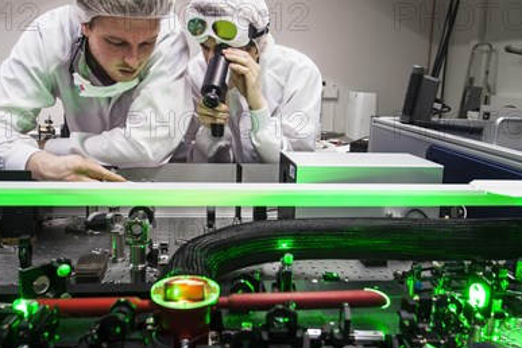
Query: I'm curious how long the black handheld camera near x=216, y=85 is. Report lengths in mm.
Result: 217 millimeters or so.
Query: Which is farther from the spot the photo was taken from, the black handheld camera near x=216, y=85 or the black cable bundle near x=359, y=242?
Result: The black handheld camera is more distant.
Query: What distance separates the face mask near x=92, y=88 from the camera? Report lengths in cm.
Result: It's about 121.6 centimeters away.
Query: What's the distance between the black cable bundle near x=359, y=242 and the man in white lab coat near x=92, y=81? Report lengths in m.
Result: Approximately 0.753 meters.
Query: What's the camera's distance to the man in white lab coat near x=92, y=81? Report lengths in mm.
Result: Estimated at 1214 millimeters.
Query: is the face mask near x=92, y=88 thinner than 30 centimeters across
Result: yes
